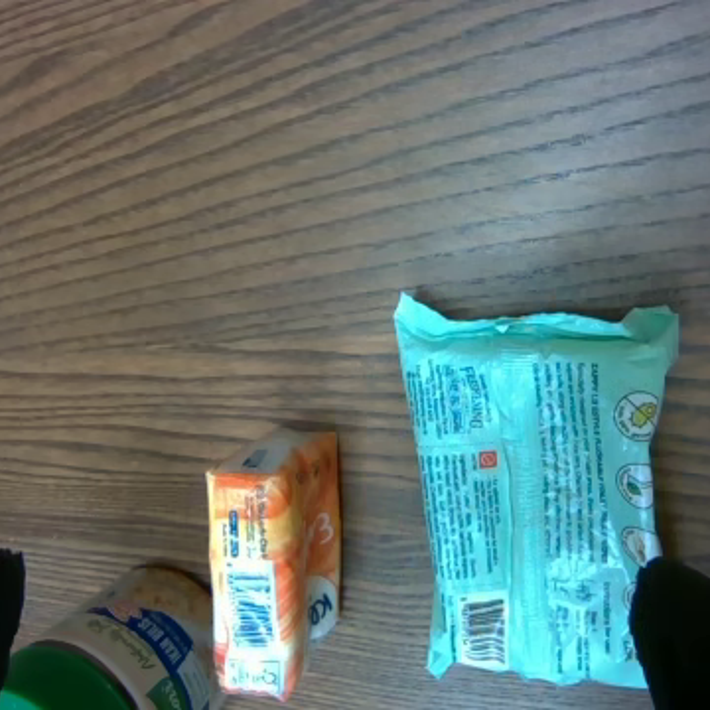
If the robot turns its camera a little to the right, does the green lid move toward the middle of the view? no
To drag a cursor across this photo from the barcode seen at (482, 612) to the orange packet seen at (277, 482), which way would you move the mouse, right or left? left
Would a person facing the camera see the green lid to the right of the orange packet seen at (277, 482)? yes
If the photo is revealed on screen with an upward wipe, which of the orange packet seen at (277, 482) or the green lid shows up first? the green lid
